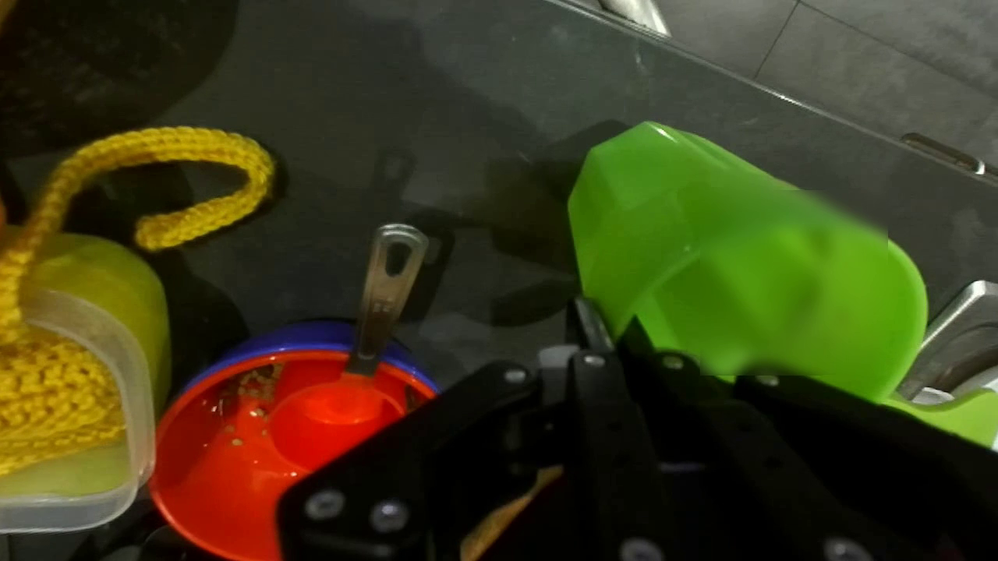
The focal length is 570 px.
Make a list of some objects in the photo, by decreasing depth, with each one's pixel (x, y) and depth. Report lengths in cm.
1. red bowl: [226, 457]; 29.8 cm
2. blue bowl: [324, 335]; 24.9 cm
3. metal measuring spoon: [398, 251]; 21.9 cm
4. yellow crocheted item: [58, 399]; 20.6 cm
5. clear plastic container: [95, 293]; 20.2 cm

